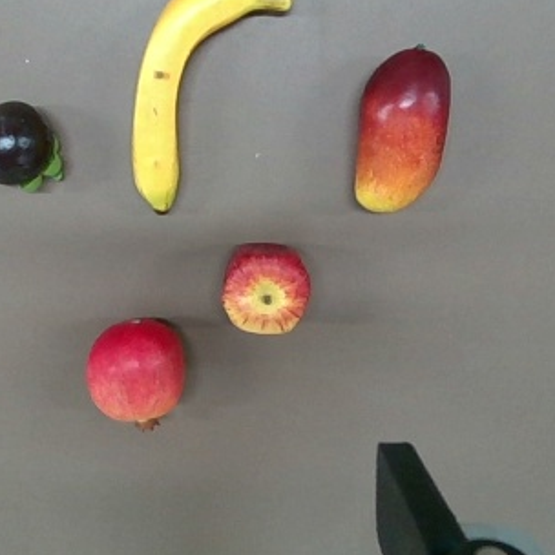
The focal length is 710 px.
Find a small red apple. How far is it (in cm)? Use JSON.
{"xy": [267, 278], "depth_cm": 51.3}
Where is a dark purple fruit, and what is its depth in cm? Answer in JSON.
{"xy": [11, 150], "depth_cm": 50.6}
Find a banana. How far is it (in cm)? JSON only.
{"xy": [214, 2], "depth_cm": 50.6}
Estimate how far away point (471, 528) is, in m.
0.61
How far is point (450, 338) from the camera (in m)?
0.58
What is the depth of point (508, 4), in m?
0.53
